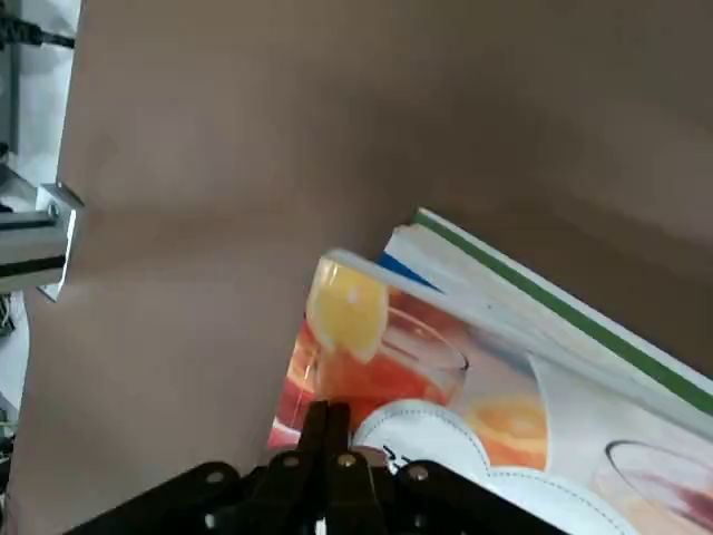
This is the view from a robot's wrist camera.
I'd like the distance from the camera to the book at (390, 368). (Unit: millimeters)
140 mm
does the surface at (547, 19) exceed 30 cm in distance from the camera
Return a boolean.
false
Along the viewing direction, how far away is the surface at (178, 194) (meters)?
0.248 m
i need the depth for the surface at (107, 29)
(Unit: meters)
0.252 m
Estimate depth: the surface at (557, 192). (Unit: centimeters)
16.4 cm
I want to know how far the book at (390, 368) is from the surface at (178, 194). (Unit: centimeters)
17.4 cm
